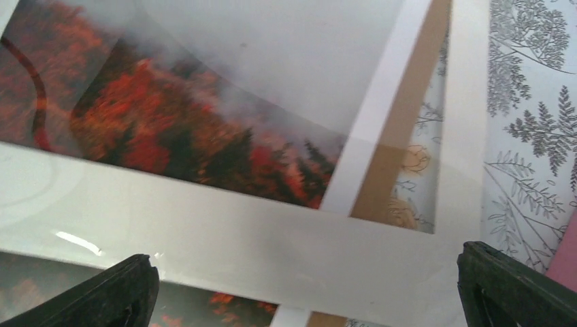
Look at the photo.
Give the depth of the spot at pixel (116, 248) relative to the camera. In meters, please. 0.149 meters
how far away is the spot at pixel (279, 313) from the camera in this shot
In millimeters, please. 147 millimeters
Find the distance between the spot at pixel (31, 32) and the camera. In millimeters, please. 177 millimeters
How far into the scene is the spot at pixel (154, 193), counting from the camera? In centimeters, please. 15.5 centimeters
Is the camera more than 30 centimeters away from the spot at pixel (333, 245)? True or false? False
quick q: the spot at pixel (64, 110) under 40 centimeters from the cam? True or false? True
